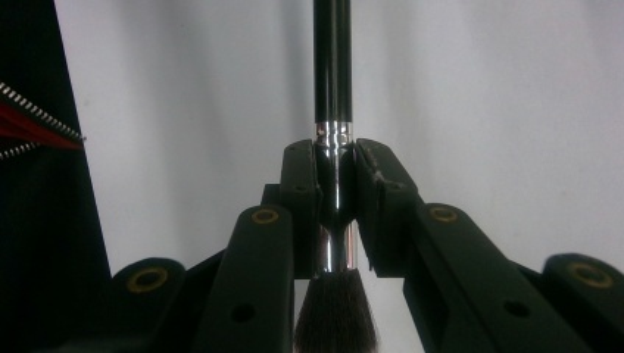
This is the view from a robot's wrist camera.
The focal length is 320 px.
Input: From this vantage point, how far off is the handle near (333,59)?
Output: The camera is 8.4 centimetres from the handle near (333,59).
Input: Please estimate how far the handle near (333,59) lies from the spot at pixel (56,319).
Output: Best guess: 20.1 centimetres.
Input: What's the depth to the ferrule near (333,183)?
Output: That's 8.8 centimetres.
